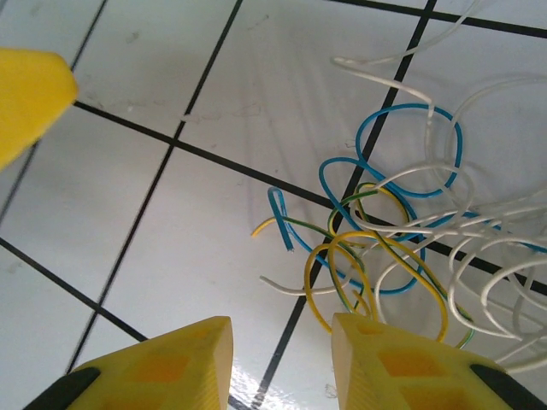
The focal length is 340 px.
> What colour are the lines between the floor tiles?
Black
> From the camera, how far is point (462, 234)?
136mm
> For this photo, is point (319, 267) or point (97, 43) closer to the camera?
point (319, 267)
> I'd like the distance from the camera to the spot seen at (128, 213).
187mm
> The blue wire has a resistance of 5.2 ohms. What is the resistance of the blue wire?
5.2 ohms
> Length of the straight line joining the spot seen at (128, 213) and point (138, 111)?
61mm
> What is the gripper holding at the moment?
Nothing
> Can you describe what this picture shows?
A yellow gripper is open above a white tiled surface with dark lines, where a loose tangle of white, blue, yellow and green-and-yellow wires is lying.
